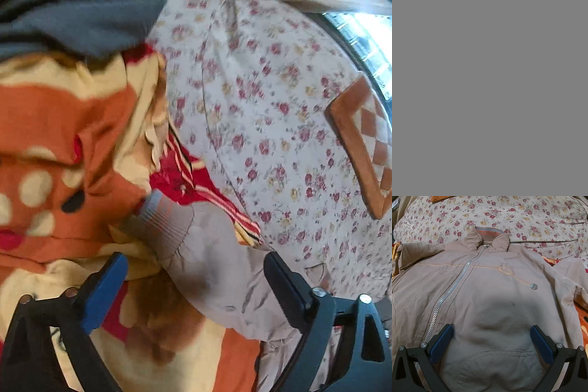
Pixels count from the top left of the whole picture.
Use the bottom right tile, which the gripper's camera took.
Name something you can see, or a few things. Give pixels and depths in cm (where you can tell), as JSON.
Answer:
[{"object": "floral quilt", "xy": [495, 214]}, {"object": "jacket", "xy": [495, 289], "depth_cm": 14.6}]

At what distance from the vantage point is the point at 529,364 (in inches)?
2.72

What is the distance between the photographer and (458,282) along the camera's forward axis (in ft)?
0.509

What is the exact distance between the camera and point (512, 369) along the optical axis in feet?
0.217

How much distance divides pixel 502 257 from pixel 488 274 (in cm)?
8.7

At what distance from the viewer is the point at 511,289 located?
0.489 ft

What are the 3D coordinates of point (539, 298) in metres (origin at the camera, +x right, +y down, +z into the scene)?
(0.084, 0.006, 0.140)

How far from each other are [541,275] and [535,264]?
4.0 centimetres

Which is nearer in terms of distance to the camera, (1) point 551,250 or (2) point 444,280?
(2) point 444,280

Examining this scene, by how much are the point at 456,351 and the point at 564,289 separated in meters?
0.171

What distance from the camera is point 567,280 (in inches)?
4.57

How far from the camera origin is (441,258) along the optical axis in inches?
9.42

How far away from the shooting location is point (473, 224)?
0.294 m

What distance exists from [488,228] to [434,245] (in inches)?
8.25

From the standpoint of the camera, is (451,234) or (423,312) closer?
(423,312)

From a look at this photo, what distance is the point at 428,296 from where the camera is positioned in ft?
0.407

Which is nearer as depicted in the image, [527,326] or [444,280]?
[527,326]

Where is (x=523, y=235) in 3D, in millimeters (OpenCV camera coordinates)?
(124, -222, 285)
